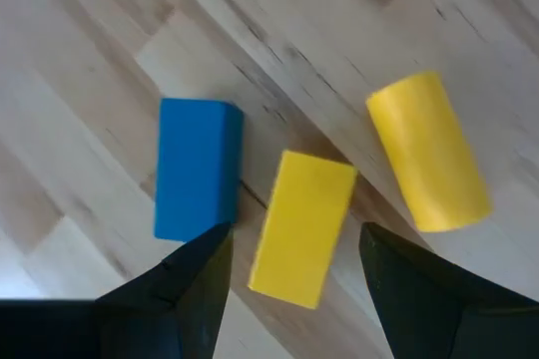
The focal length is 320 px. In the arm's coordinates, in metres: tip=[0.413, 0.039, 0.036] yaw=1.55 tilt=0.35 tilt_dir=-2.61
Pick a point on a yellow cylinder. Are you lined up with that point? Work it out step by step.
Yellow cylinder: at (440, 179)
Going straight down, the gripper lands at: (307, 228)
Offset right in the picture ≈ 0.050 m
Offset up in the picture ≈ 0.019 m
Picture right, in the arm's axes = (cos(yaw), sin(yaw)) = (cos(1.55), sin(1.55)) = (0.021, 1.000)
Picture up, in the arm's axes = (-sin(yaw), cos(yaw)) = (-1.000, 0.021)
Move = offset right · picture right + offset up · picture up = 0.050 · (0.021, 1.000) + 0.019 · (-1.000, 0.021) = (-0.018, 0.050) m
Target = tip + move = (0.413, 0.039) + (-0.018, 0.050) = (0.395, 0.089) m
Distance to move = √((-0.018)² + 0.050²) = 0.053 m
Lined up (within 0.02 m)? 0.053 ≥ 0.02, so no
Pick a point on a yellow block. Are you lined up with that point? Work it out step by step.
Yellow block: at (315, 179)
Going straight down, the gripper lands at: (307, 228)
Offset right in the picture ≈ 0.004 m
Offset up in the picture ≈ 0.019 m
Picture right, in the arm's axes = (cos(yaw), sin(yaw)) = (cos(1.55), sin(1.55)) = (0.021, 1.000)
Picture up, in the arm's axes = (-sin(yaw), cos(yaw)) = (-1.000, 0.021)
Move = offset right · picture right + offset up · picture up = 0.004 · (0.021, 1.000) + 0.019 · (-1.000, 0.021) = (-0.019, 0.004) m
Target = tip + move = (0.413, 0.039) + (-0.019, 0.004) = (0.394, 0.043) m
Distance to move = √((-0.019)² + 0.004²) = 0.019 m
Lined up (within 0.02 m)? 0.019 < 0.02, so yes
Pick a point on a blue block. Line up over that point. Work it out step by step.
Blue block: at (201, 123)
Going straight down, the gripper lands at: (307, 228)
Offset right in the picture ≈ -0.042 m
Offset up in the picture ≈ 0.042 m
Picture right, in the arm's axes = (cos(yaw), sin(yaw)) = (cos(1.55), sin(1.55)) = (0.021, 1.000)
Picture up, in the arm's axes = (-sin(yaw), cos(yaw)) = (-1.000, 0.021)
Move = offset right · picture right + offset up · picture up = -0.042 · (0.021, 1.000) + 0.042 · (-1.000, 0.021) = (-0.043, -0.041) m
Target = tip + move = (0.413, 0.039) + (-0.043, -0.041) = (0.370, -0.002) m
Distance to move = √((-0.043)² + (-0.041)²) = 0.059 m
Lined up to begin with (within 0.02 m)? 0.059 ≥ 0.02, so no
